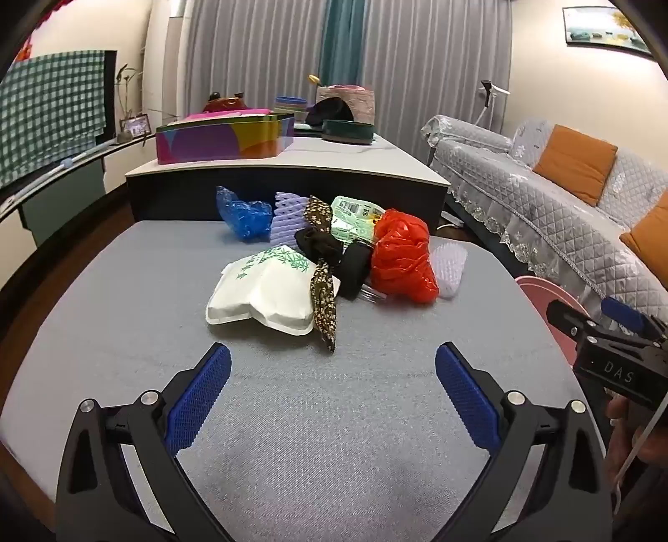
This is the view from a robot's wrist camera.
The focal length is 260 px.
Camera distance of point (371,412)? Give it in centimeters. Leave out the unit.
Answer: 17.9
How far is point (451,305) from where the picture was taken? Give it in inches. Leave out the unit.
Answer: 11.4
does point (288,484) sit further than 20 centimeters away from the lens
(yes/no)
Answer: no
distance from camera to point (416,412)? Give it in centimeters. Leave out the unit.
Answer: 17.8
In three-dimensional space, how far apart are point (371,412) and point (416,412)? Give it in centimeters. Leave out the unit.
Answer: 3.7
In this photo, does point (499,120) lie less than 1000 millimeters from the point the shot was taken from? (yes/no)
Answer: no
